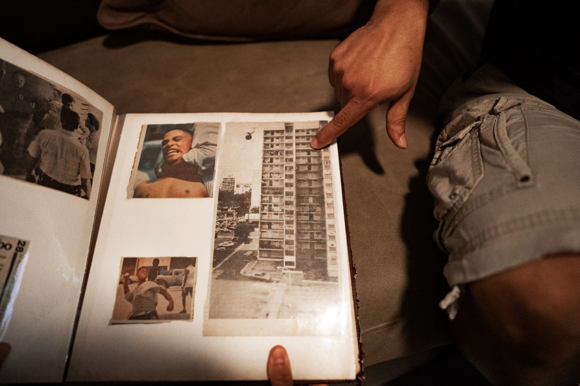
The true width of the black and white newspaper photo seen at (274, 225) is 12.2 centimeters.
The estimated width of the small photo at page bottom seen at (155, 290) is 8.2 centimeters.
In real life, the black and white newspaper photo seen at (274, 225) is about 21.1 centimeters long.
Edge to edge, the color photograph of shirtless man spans 9.9 centimeters.
